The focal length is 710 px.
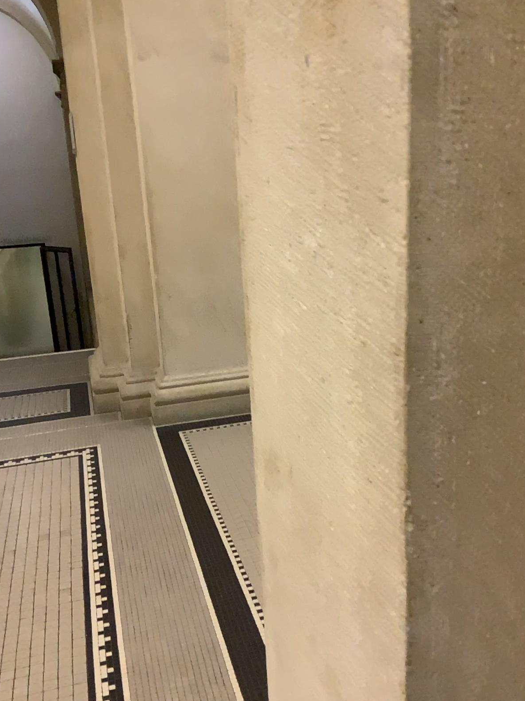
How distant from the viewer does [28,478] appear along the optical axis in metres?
3.65

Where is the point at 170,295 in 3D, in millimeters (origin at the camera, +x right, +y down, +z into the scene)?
(-546, -327, 4195)

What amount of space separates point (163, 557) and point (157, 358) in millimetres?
1691

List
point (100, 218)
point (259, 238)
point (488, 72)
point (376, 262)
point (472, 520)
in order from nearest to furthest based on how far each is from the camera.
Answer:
point (488, 72) < point (376, 262) < point (472, 520) < point (259, 238) < point (100, 218)

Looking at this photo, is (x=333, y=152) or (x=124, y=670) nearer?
(x=333, y=152)

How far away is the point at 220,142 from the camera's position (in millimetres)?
3949

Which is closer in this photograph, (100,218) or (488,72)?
(488,72)

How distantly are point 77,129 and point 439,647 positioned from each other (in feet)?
13.3

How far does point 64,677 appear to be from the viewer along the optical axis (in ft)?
7.30

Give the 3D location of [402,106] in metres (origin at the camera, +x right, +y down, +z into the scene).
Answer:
(0.10, -0.17, 0.48)

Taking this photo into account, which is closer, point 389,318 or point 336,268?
point 389,318

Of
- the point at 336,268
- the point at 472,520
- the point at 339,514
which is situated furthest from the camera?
the point at 339,514

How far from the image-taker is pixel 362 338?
600mm

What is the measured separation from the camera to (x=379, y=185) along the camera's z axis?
0.52 metres

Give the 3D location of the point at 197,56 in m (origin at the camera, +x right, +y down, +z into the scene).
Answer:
(-0.36, -1.61, 3.86)

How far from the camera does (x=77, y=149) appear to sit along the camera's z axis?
418 cm

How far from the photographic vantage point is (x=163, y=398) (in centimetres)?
439

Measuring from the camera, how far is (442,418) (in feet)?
1.81

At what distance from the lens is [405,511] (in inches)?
22.1

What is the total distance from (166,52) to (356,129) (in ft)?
11.9

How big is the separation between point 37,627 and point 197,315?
84.0 inches

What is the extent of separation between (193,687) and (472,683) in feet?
5.67

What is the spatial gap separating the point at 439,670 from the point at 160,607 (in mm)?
2084
